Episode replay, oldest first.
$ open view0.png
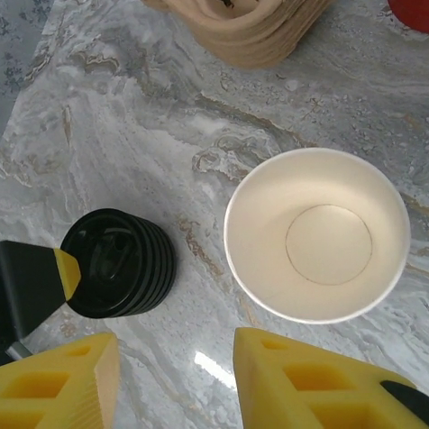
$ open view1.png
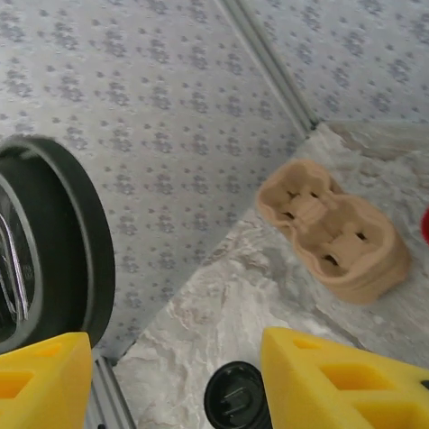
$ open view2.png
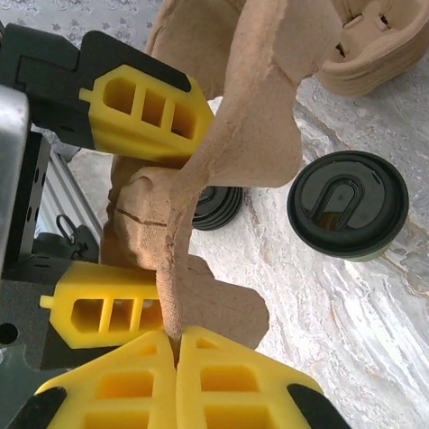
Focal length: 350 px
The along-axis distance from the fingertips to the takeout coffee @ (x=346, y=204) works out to 17.8 centimeters.
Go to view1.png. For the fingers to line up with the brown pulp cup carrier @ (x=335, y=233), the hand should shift 21.7 centimeters to the right.
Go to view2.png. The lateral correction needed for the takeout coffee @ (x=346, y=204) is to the right.
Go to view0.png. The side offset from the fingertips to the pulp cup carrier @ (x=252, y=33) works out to 5.2 centimeters to the right.
